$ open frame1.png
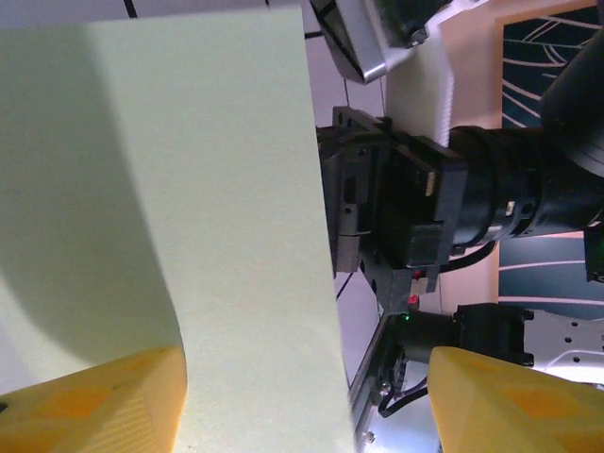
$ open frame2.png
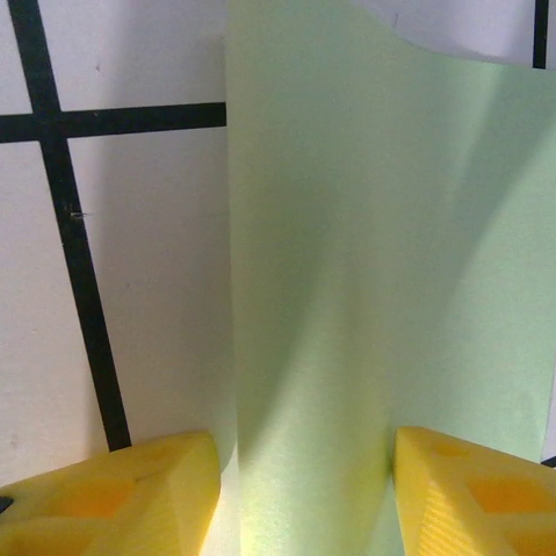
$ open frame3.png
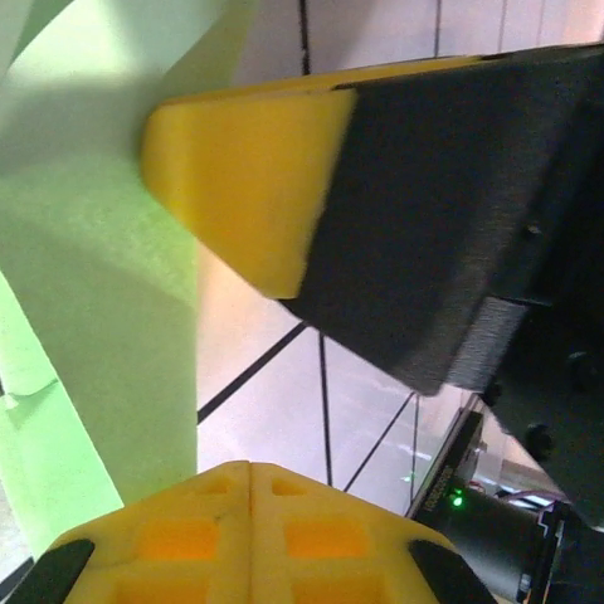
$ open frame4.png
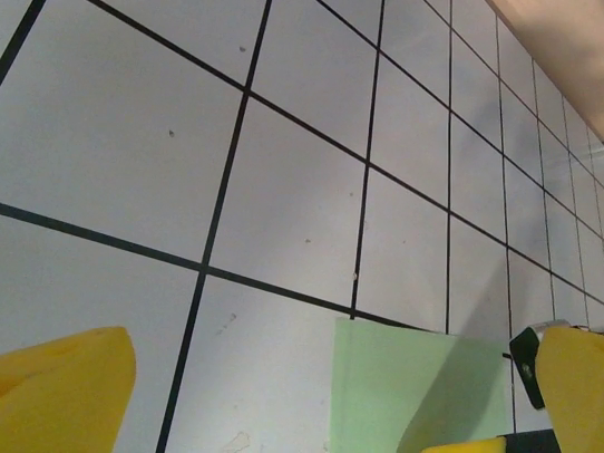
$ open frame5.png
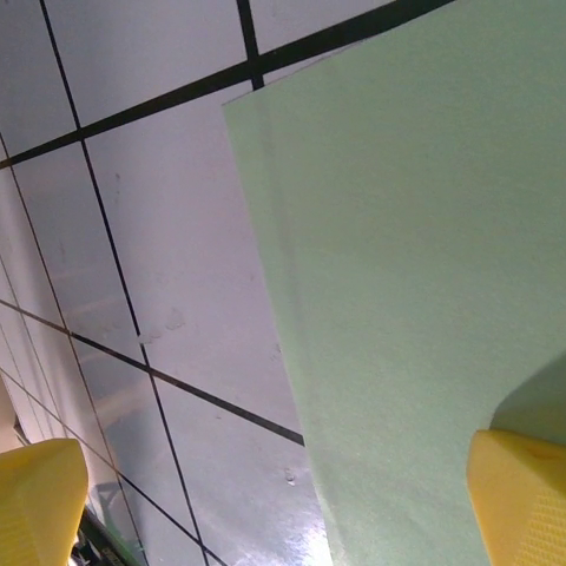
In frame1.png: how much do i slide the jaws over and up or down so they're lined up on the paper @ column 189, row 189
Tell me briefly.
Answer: Roughly 2.7 cm to the left and 4.2 cm up.
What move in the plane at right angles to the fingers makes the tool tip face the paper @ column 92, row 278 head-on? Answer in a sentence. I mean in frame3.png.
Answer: The offset is 2.8 cm to the left and 3.7 cm up.
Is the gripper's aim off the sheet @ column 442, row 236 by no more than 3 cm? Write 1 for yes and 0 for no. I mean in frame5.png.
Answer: 0
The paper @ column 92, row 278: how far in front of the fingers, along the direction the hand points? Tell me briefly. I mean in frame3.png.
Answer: 1.3 cm along the approach axis.
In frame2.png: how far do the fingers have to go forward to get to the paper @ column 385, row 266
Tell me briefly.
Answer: Roughly 1.5 cm.
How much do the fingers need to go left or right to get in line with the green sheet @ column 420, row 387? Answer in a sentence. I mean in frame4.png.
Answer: That's 5.9 cm to the right.
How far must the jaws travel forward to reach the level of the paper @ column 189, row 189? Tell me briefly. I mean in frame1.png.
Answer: Around 1.2 cm to go.
